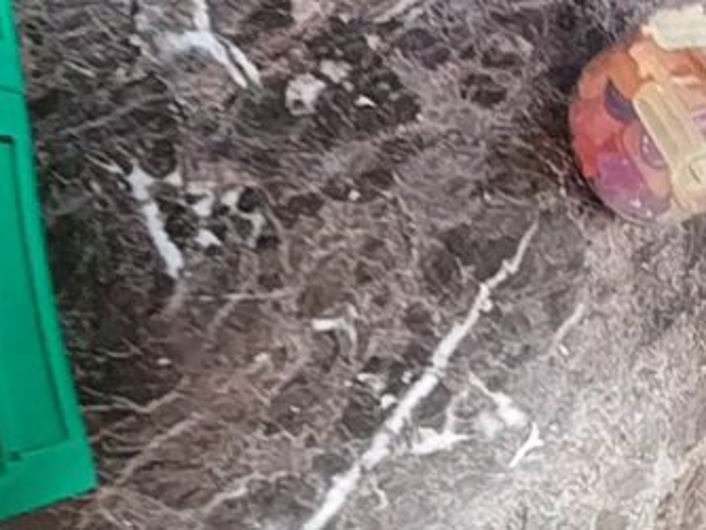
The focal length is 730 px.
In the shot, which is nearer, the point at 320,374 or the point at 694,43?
the point at 694,43

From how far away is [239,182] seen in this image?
9.58 inches

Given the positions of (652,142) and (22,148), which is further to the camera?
(652,142)

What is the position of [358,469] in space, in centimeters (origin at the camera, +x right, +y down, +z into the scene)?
(0.3, 6.9, 23.8)

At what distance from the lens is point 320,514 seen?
0.23 m

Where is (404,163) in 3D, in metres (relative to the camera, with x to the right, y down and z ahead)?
(0.019, -0.036, 0.258)

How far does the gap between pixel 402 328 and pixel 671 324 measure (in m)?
0.12

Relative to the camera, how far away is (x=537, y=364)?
0.26 meters

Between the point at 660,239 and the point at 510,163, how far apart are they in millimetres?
73

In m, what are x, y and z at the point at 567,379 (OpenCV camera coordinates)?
(0.080, 0.043, 0.261)

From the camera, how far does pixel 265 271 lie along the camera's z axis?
0.24 meters

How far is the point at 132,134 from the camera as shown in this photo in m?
0.24

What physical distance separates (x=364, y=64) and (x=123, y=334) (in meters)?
0.13

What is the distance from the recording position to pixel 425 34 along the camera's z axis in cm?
26.9

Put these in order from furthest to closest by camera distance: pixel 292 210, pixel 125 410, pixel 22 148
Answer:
1. pixel 292 210
2. pixel 125 410
3. pixel 22 148

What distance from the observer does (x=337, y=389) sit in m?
0.24

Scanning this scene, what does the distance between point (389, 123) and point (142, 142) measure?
3.48 inches

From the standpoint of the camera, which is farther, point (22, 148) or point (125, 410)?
point (125, 410)

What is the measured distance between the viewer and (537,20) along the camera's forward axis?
28.3cm

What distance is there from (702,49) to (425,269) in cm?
11.9

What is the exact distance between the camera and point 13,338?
0.597ft

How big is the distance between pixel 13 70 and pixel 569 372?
218 mm

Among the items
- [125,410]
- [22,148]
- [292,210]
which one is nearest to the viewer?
[22,148]
